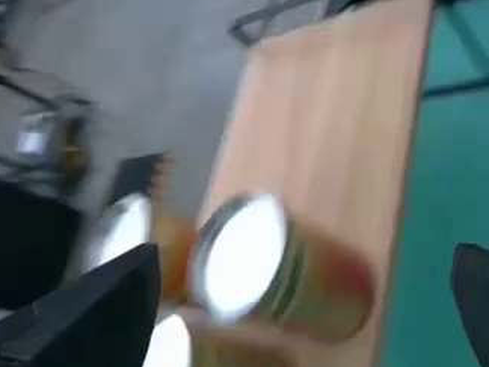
- Gripper vs the cans located at column 275, row 274 in the camera picture: move up or move down to point straight at it? Use a full sentence.
- In this camera frame, the fingers aim at the cans located at column 275, row 274 once they move down.
- What's the approach-axis offset to the cans located at column 275, row 274 from the fingertips? Use a full sentence.
- The along-axis distance from the fingertips to the cans located at column 275, row 274 works out to 11.3 centimeters.
- How far should you strafe to line up with the cans located at column 275, row 274? Use a full sentence.
- To line the gripper up with the cans located at column 275, row 274, it needs to move 0.5 centimeters to the left.
